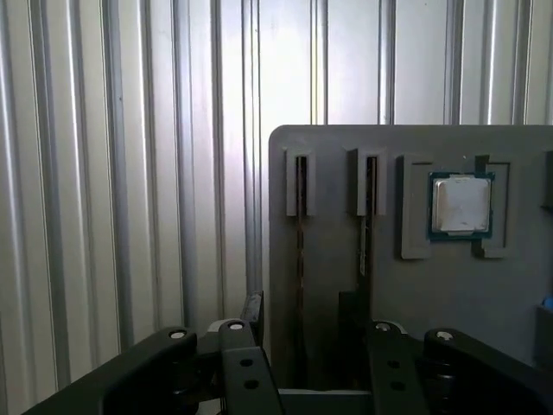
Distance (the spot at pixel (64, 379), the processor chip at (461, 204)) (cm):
25.7
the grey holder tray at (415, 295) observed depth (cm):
19.9
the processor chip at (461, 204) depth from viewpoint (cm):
18.3
